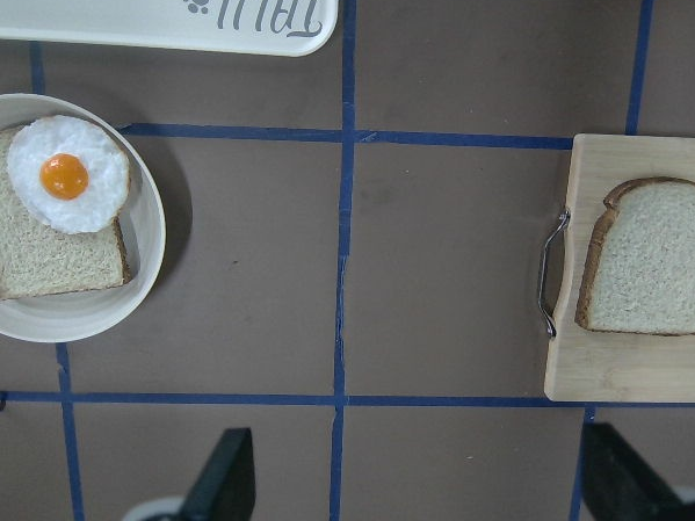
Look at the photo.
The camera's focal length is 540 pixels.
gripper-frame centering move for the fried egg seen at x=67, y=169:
244 millimeters to the left, then 85 millimeters up.
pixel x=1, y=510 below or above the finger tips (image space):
Below.
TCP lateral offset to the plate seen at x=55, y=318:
279 millimeters to the left.
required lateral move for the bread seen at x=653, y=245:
Right.
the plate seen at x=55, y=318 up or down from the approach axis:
Down.
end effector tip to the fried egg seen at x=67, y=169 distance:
365 millimeters.
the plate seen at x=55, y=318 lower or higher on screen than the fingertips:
Higher.
